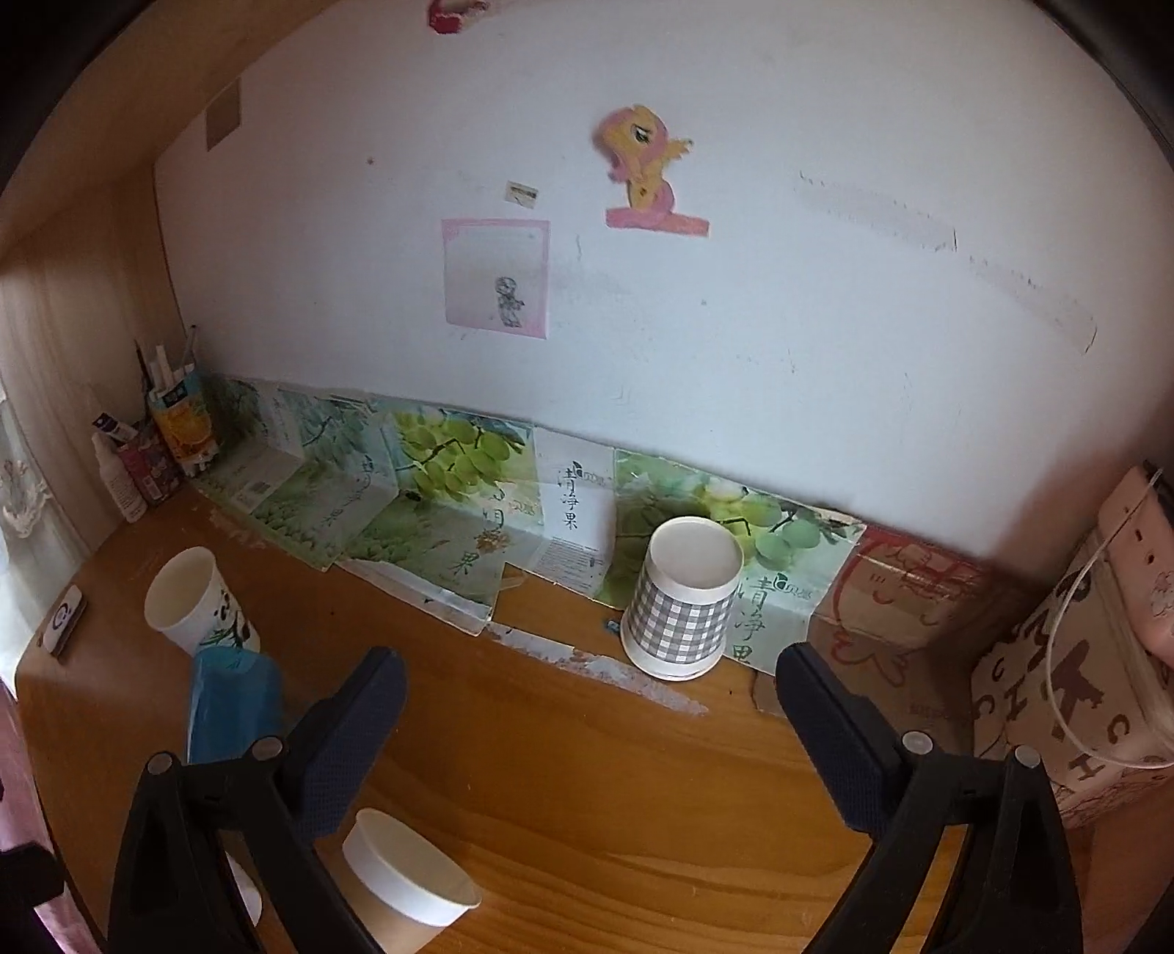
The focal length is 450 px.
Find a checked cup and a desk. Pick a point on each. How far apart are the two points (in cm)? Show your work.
Checked cup: pixel (683, 599), depth: about 22.5 cm
Desk: pixel (588, 808), depth: about 21.1 cm
Difference across the image: about 12.7 cm
Depth difference = 22.5 - 21.1 = 1.4 cm
Straight-line distance = sqrt(difference across the image^2 + depth difference^2) = sqrt(12.7^2 + 1.4^2) = 12.8 cm
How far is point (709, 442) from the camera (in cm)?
24.6
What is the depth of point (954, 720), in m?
0.225
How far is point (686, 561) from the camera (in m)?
0.232
